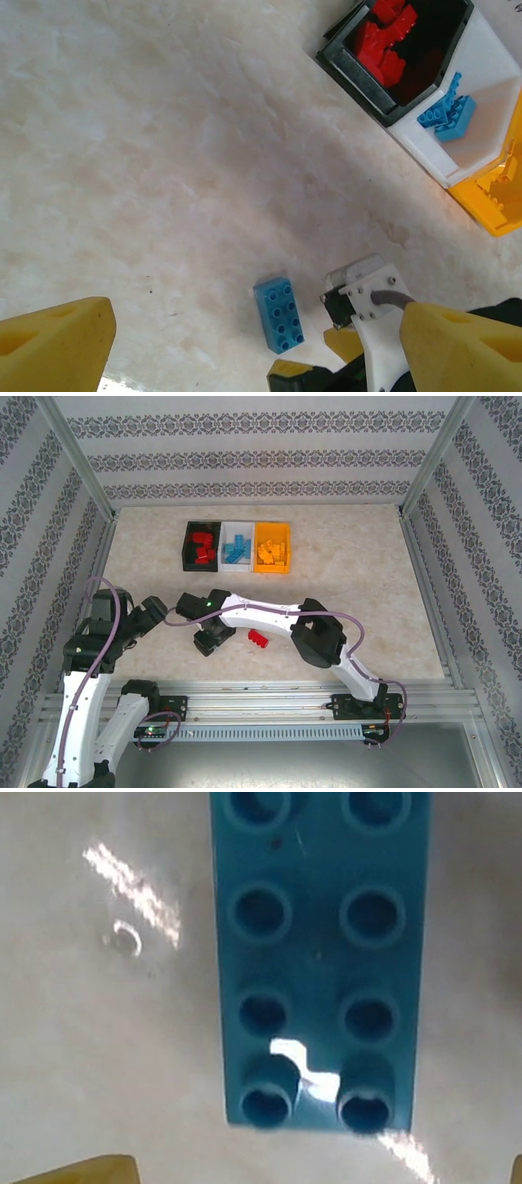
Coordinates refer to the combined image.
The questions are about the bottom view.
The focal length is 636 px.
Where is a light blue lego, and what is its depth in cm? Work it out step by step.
Pixel: (318, 933)
Edge pixels: (216, 935), (422, 937)
Span in pixels = √((422 − 216)² + (937 − 935)²) = 206 px
Actual span ≈ 3.1 cm
Depth = focal length × actual span ÷ span in pixels = 636 × 3.1 ÷ 206 = 9.6 cm
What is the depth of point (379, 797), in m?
0.088
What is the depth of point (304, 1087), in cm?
10.4
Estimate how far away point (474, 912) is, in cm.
11.2
